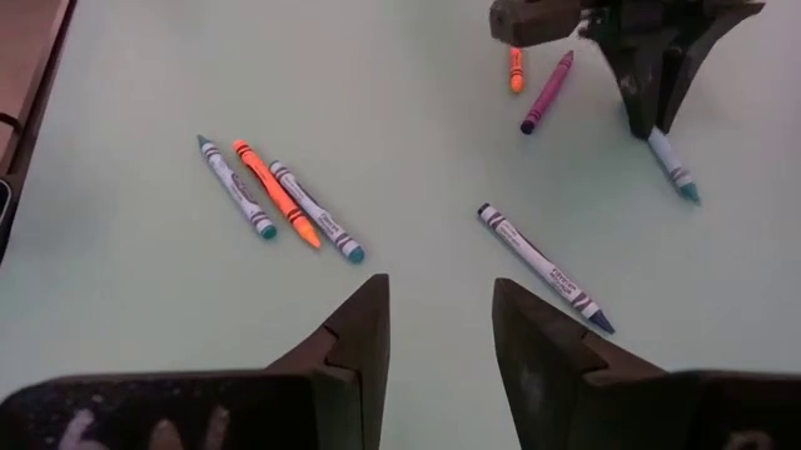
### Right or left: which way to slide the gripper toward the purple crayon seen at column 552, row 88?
right

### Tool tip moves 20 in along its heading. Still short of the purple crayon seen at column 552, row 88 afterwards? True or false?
false

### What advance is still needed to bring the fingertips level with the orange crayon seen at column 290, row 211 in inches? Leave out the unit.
5

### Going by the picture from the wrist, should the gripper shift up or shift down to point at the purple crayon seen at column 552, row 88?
up

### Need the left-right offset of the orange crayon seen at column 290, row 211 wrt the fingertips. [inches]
left by 3

